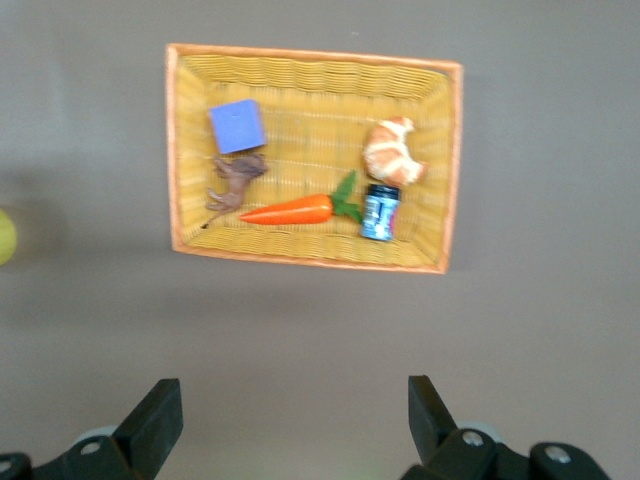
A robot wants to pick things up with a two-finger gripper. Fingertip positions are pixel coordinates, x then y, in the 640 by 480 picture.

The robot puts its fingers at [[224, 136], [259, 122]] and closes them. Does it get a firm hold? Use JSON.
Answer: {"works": false, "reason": "too_narrow"}

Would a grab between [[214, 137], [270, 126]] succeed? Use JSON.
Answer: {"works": true}

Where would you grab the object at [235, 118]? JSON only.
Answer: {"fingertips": [[214, 139], [269, 119]]}

